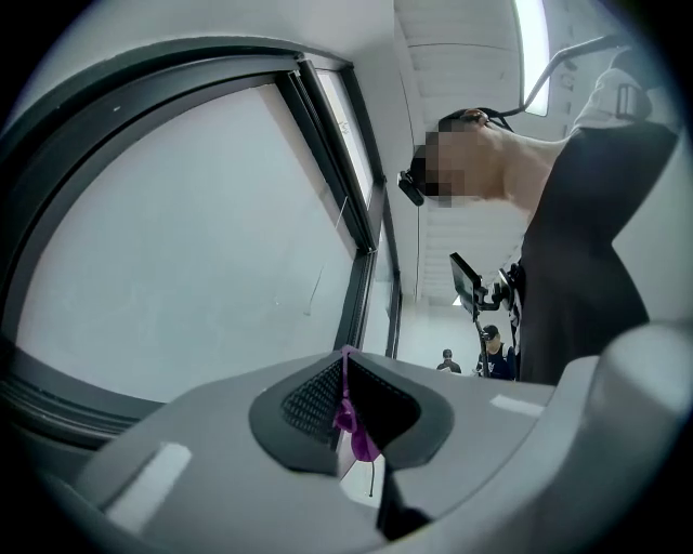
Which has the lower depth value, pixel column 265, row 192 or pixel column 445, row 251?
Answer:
pixel column 265, row 192
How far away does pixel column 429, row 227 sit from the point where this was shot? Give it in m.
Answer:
around 1.99 meters
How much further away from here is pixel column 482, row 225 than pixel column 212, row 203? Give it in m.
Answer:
around 1.51 meters
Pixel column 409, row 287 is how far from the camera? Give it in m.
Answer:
around 3.11 meters
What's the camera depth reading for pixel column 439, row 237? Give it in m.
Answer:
around 2.09 meters
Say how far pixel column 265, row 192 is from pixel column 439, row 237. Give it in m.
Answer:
around 2.32 meters
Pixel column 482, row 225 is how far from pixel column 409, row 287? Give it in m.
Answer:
around 1.72 meters
